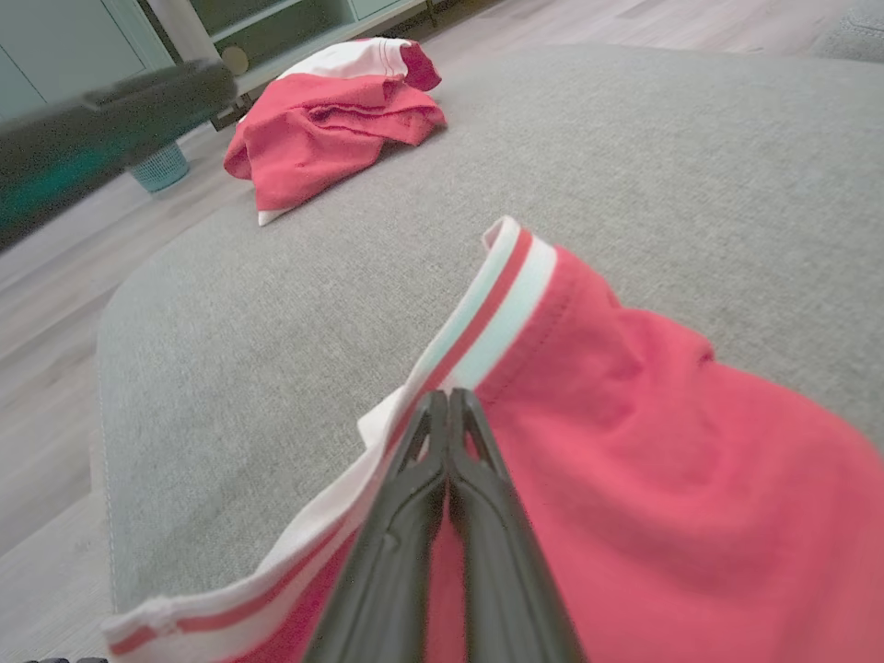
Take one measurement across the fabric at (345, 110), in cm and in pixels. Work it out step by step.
Physical size ≈ 18.5 cm
Edge pixels: (228, 171), (432, 65)
Size in pixels = √((432 − 228)² + (171 − 65)²) = 230 px
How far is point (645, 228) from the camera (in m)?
0.176
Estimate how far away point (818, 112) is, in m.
0.198
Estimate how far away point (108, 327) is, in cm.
31.2
